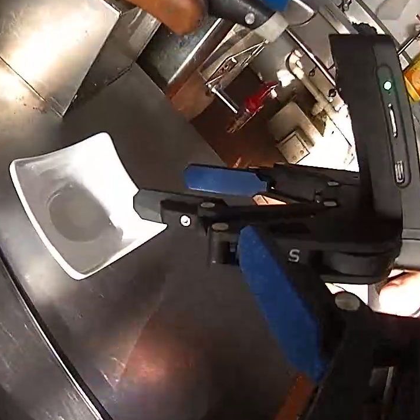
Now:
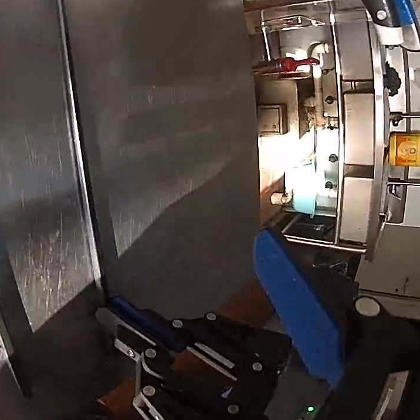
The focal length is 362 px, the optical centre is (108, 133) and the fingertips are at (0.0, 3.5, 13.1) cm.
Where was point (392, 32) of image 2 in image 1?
[271, 25]
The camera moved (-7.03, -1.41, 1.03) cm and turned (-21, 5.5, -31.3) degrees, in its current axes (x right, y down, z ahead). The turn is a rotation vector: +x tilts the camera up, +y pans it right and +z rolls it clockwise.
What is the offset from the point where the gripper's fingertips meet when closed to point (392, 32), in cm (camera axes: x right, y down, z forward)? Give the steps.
In image 1: (271, 25)
Lens distortion: too large to triangulate
Depth ≈ 20.0 cm
Right of the camera ≈ 21.2 cm
Down from the camera ≈ -7.5 cm
Offset = (right, down, depth) − fingertips = (21.2, -7.5, 20.0) − (0.0, 3.5, 13.1) = (21.2, -11.0, 6.9) cm
If I closed now, would that point be between the fingertips? no
